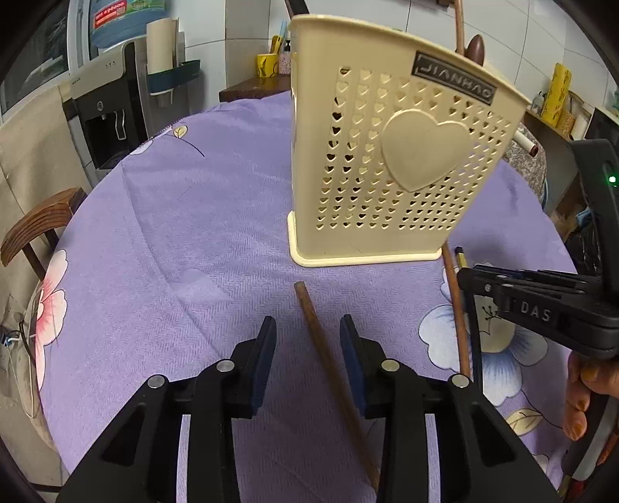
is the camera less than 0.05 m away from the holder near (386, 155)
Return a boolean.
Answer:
false
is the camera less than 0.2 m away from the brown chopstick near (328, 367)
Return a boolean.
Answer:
true
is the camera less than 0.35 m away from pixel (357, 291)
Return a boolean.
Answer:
true
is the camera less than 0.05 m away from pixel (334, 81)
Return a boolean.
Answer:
false
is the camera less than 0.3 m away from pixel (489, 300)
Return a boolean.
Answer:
true
